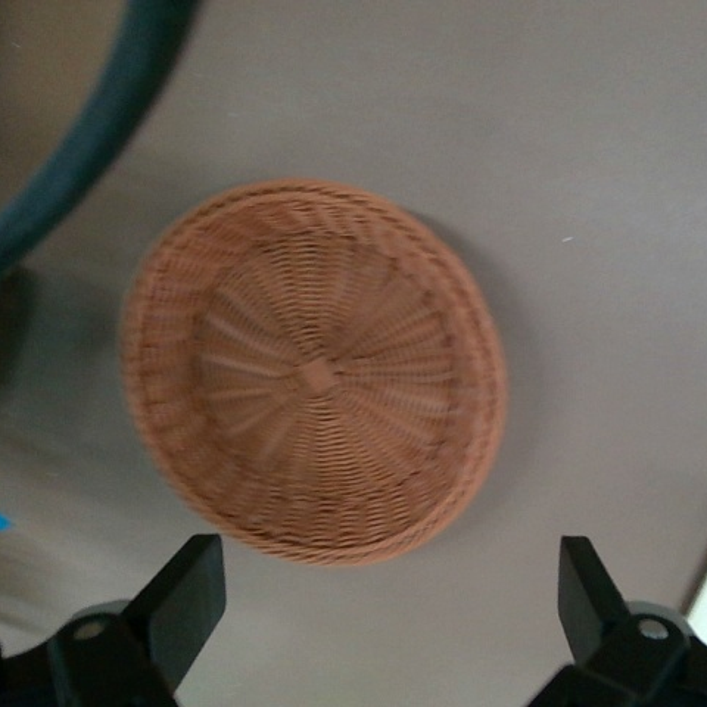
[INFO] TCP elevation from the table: 29.0 cm.
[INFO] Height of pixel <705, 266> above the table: 0.0 cm.
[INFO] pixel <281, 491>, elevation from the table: 1.7 cm.
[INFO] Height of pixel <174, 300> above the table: 3.4 cm.
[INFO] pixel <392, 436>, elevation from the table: 1.6 cm.
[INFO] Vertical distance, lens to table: 43.1 cm.
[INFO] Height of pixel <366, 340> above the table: 1.6 cm.
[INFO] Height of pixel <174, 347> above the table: 2.7 cm.
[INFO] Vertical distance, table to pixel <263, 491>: 2.2 cm.
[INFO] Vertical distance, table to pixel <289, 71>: 0.0 cm.
